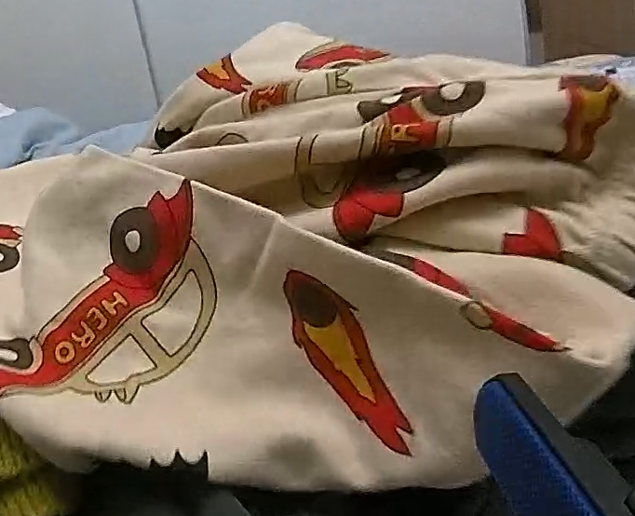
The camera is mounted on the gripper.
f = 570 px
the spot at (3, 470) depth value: 0.16 m.
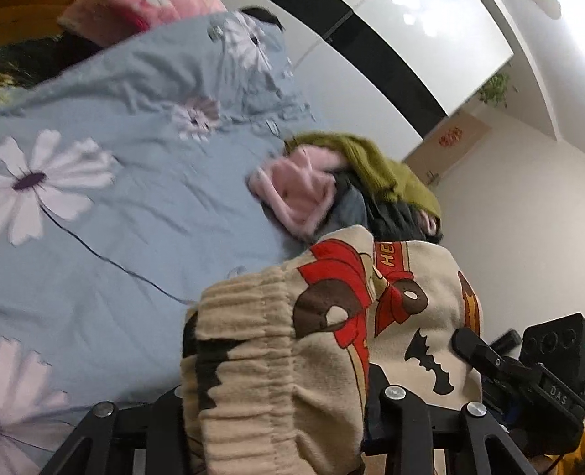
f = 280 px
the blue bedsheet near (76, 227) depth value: 0.23 m.
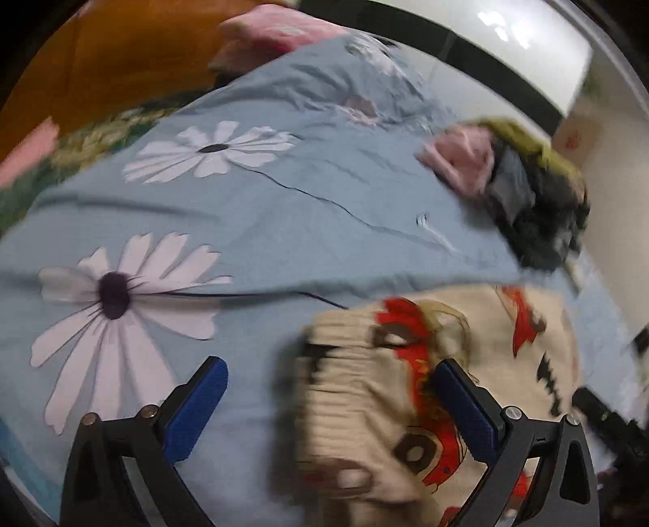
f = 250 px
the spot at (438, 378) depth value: 0.10 m.
